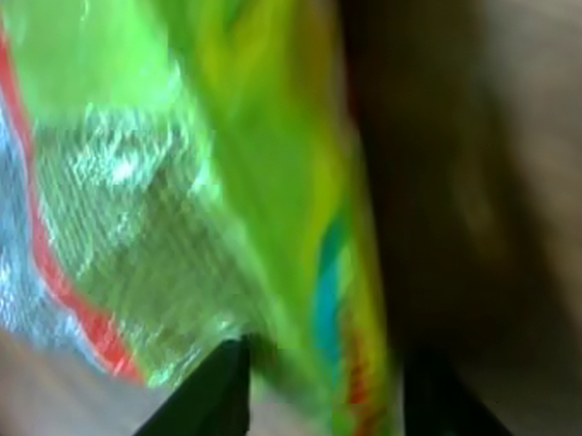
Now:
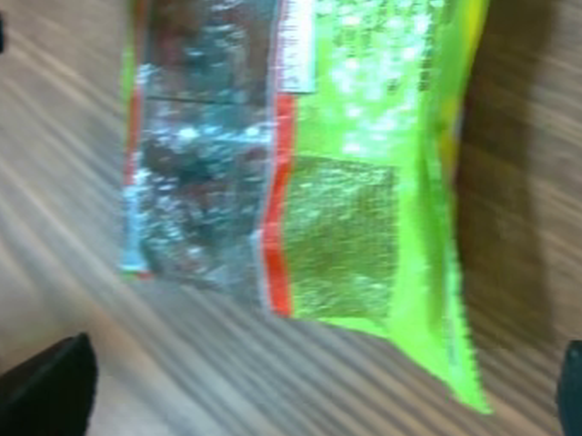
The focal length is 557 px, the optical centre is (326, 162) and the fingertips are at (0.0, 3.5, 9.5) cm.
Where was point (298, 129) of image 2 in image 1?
[17, 59]
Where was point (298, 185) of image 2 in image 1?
[50, 177]
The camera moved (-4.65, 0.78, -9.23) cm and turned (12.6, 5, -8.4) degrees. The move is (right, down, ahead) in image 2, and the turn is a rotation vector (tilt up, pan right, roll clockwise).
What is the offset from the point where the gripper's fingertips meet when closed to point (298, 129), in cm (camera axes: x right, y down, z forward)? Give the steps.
Same point in image 1: (17, 59)
Lens distortion: small
Corrected for the turn = (17, 59) rotated by (-12.6, -5, 8.4) degrees = (-31, 132)
Disparity in x = -31 - 298 = -329 px
Pixels from centre = -31 - 326 = -357 px
Depth = (focal length * move right - pixels from centre * move ahead) / disparity = (557 * (-4.65) - (-357) * (-9.23)) / (-329) = (-2590.05 - 3295.11) / (-329) = -5885.16 / (-329) = 17.9 cm
Right of the camera = (x - centre x) * depth / focal length = (298 - 326) * 17.9 / 557 = -0.9 cm
Down from the camera = (y - centre y) * depth / focal length = (129 - 162) * 17.9 / 557 = -1.1 cm
From the fingertips = (right, down, depth) - fingertips = (-0.9, -1.1, 17.9) - (0.0, 3.5, 9.5) = (-0.9, -4.6, 8.4) cm
If I closed now, would that point be between the fingertips? no
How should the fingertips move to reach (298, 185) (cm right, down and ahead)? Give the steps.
Same point in image 1: (50, 177)
Lens distortion: small
Corrected for the turn = (50, 177) rotated by (-12.6, -5, 8.4) degrees = (-29, 258)
Disparity in x = -29 - 298 = -327 px
Pixels from centre = -29 - 326 = -355 px
Depth = (focal length * move right - pixels from centre * move ahead) / disparity = (557 * (-4.65) - (-355) * (-9.23)) / (-327) = (-2590.05 - 3276.65) / (-327) = -5866.7 / (-327) = 17.9 cm
Right of the camera = (x - centre x) * depth / focal length = (298 - 326) * 17.9 / 557 = -0.9 cm
Down from the camera = (y - centre y) * depth / focal length = (185 - 162) * 17.9 / 557 = 0.7 cm
From the fingertips = (right, down, depth) - fingertips = (-0.9, 0.7, 17.9) - (0.0, 3.5, 9.5) = (-0.9, -2.8, 8.4) cm
If I closed now, would that point be between the fingertips? no
